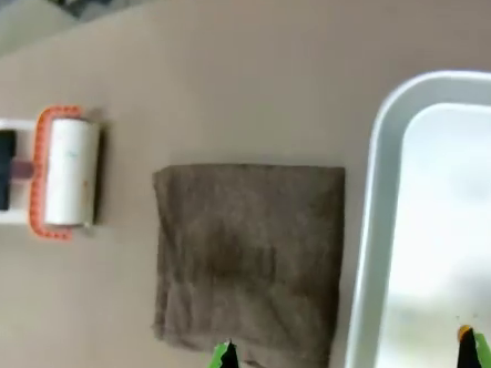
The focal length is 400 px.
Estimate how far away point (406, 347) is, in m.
0.261
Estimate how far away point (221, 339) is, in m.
0.312
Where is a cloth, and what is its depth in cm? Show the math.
Pixel: (249, 265)
Edges: (243, 358), (250, 165)
Size in pixels = sqrt((250 - 243)^2 + (358 - 165)^2) = 193 px
Actual size ≈ 14.9 cm
Depth = focal length * actual size / size in pixels = 400 * 14.9 / 193 = 30.9 cm
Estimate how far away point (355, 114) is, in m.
0.277
